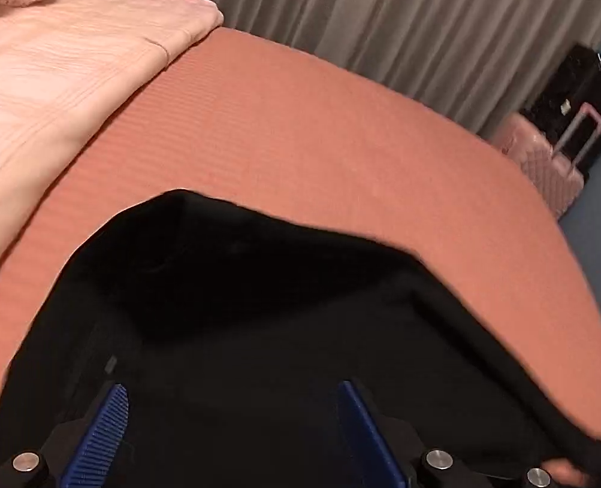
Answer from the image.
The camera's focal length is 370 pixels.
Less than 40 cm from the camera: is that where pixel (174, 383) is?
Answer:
Yes.
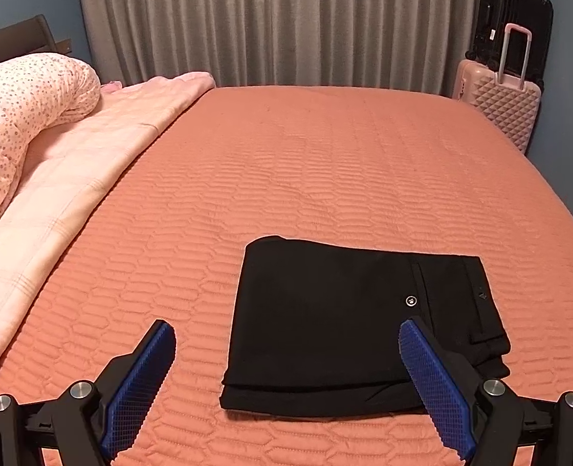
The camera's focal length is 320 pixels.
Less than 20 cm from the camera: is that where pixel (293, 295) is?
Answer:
No.
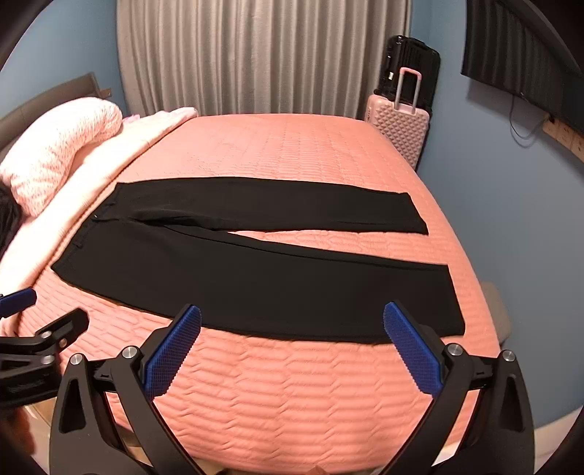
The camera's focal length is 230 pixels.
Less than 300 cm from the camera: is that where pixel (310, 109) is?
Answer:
Yes.
